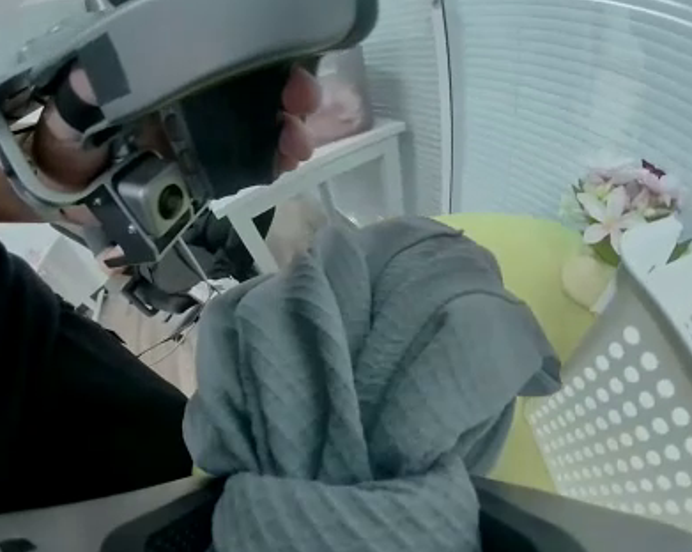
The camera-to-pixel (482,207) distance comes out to 71.4cm.
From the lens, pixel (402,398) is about 7.6cm away.
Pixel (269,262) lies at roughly 79.1cm from the camera.
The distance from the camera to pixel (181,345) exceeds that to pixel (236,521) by 132.9cm.
